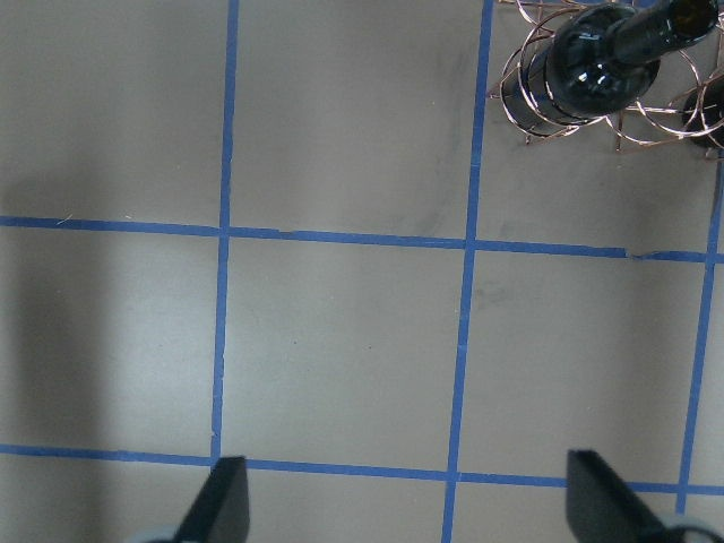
- Please determine how far apart the spot at pixel [491, 518] and the spot at pixel [574, 268] are. Answer in centimetres. Answer in JSON.
- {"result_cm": 27.2}
- Tell me how far into the scene the spot at pixel [574, 268] sits, measured from the camera. Answer in centimetres. Answer in JSON.
- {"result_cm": 51.7}
- distance from camera to the spot at pixel [446, 337]? Answer in centimetres. Answer in JSON.
- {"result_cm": 52.6}
- Between the spot at pixel [364, 482] and the spot at pixel [589, 342], what's the distance? Answer in centimetres. Answer in JSON.
- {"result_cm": 27.1}
- Estimate, in the real 3D scene, the distance from the spot at pixel [623, 420] to the spot at pixel [123, 32]. Answer in centimetres. Answer in JSON.
- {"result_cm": 62.8}
- In this picture, how far from the camera is the spot at pixel [364, 482]? Answer in centimetres. Answer in JSON.
- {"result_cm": 54.1}
- For this image, determine the depth of the spot at pixel [589, 342]. Answer in centimetres. Answer in JSON.
- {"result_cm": 52.4}
